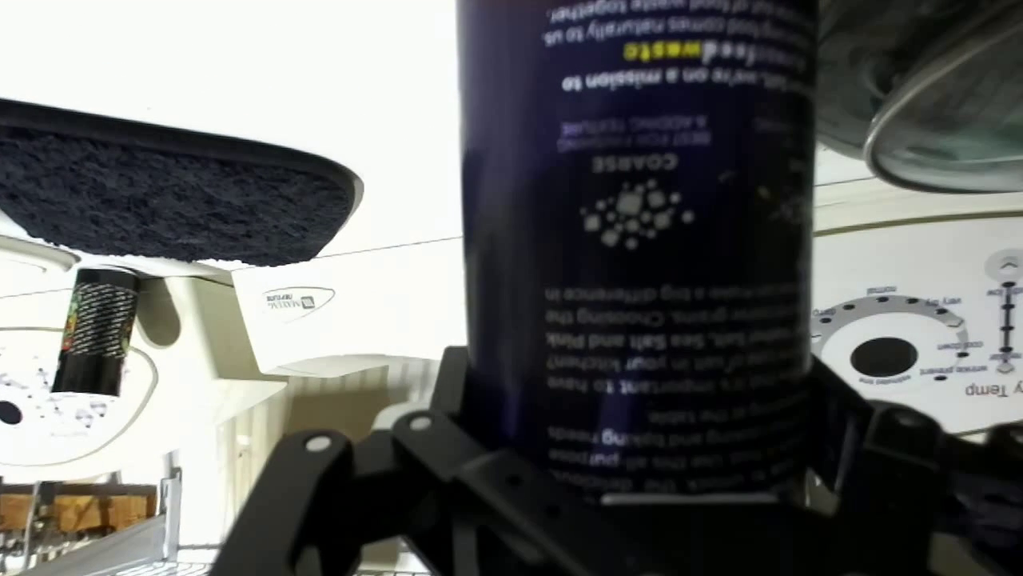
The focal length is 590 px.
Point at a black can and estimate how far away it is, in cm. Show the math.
Pixel: (105, 294)
Endpoints: (84, 392), (111, 268)
Apparent size = √((111 - 84)² + (392 - 268)²) = 127 px
Actual size ≈ 9.5 cm
Distance = focal length · actual size / apparent size = 590 · 9.5 / 127 = 44.1 cm
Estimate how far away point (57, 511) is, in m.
0.924
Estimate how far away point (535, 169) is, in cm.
11.2
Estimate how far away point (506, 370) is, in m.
0.120
